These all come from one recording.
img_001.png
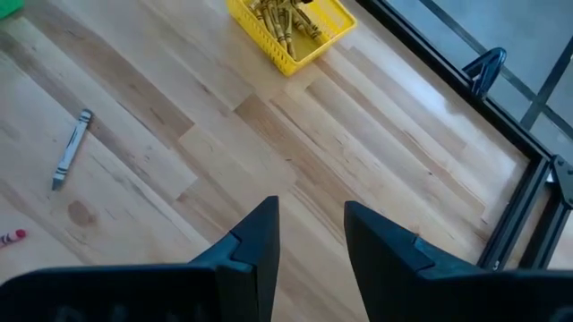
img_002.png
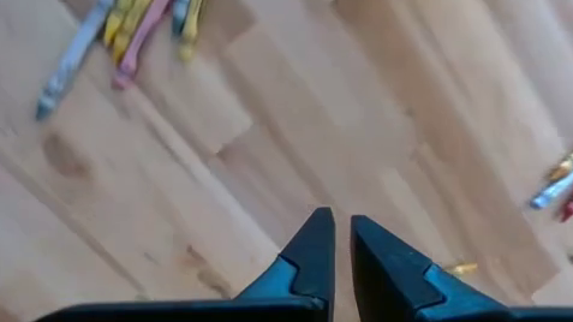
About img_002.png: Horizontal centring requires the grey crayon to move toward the right.
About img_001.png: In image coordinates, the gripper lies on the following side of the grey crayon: right.
